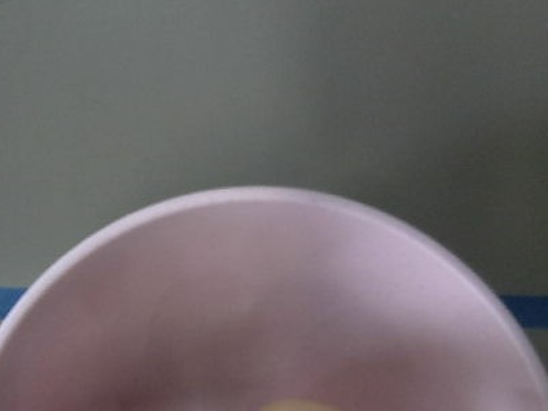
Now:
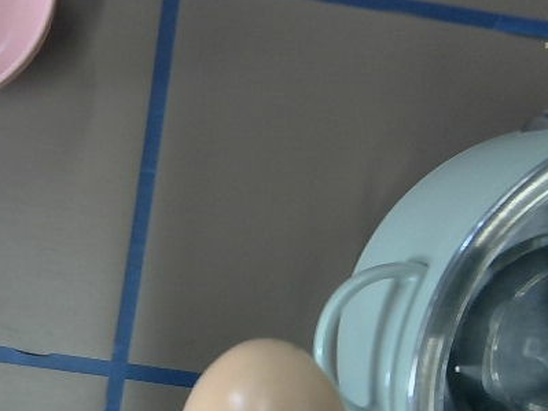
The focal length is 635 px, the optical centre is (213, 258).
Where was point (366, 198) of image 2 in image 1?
out of view
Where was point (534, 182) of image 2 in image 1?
out of view
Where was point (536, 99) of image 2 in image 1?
out of view
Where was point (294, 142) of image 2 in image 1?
out of view
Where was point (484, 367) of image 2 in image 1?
out of view
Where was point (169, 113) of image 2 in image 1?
out of view
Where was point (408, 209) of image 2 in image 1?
out of view
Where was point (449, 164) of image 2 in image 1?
out of view
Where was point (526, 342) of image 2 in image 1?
out of view
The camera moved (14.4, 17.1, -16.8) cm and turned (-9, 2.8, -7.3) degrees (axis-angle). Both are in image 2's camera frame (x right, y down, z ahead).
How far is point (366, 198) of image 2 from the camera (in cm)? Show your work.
Same point in image 1: out of view, so can't triangulate
Depth by eye ~ 38.1 cm
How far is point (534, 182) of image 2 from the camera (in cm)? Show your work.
Same point in image 1: out of view, so can't triangulate
Depth by eye ~ 25.1 cm
